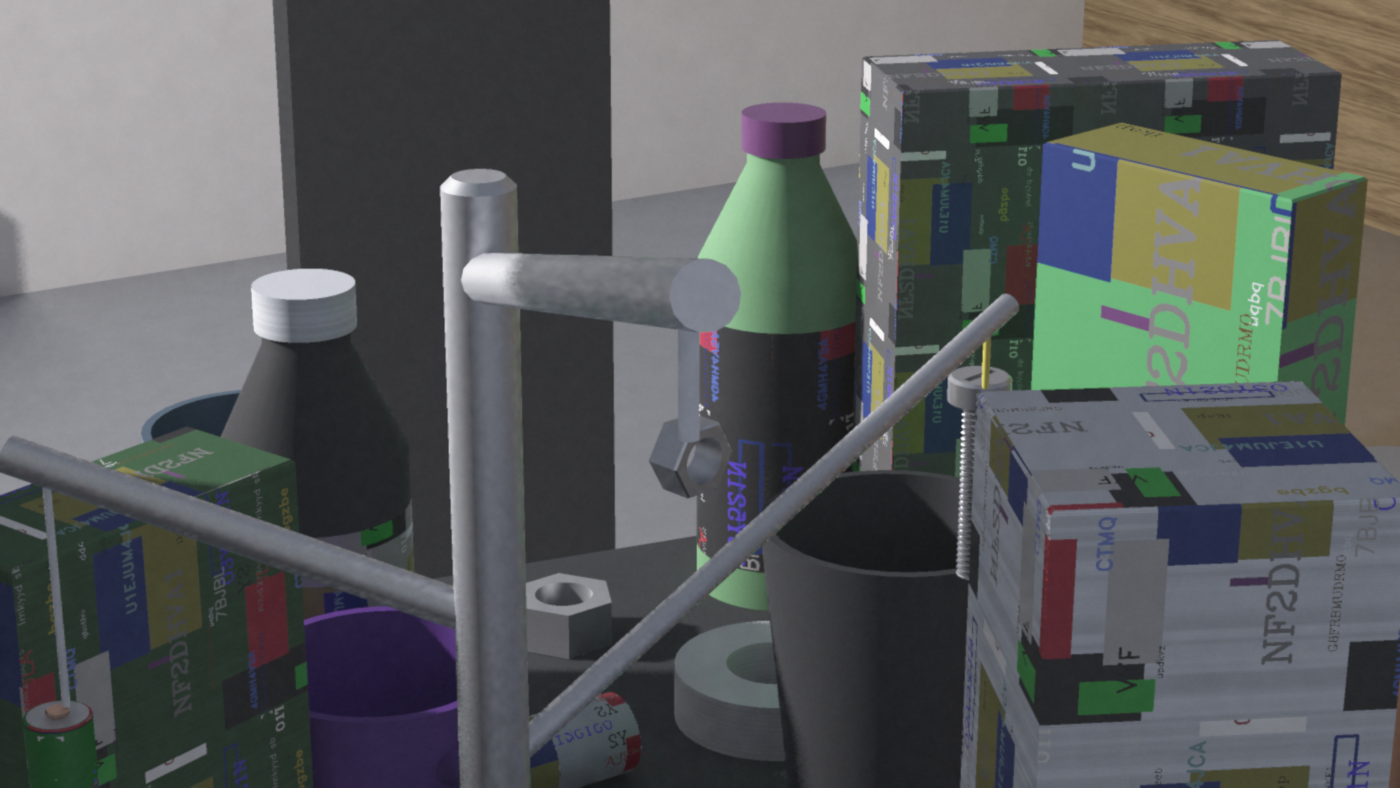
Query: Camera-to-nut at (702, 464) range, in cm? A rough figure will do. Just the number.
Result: 35
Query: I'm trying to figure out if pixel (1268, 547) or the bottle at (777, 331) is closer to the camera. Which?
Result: pixel (1268, 547)
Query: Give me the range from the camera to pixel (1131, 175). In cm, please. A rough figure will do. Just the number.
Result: 78
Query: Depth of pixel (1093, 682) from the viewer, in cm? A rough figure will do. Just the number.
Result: 50
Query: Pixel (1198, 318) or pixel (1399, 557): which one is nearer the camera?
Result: pixel (1399, 557)
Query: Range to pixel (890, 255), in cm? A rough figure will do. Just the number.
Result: 86
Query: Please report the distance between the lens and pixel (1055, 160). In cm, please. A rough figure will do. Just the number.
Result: 80
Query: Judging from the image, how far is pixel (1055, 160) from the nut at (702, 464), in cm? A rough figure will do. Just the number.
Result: 47
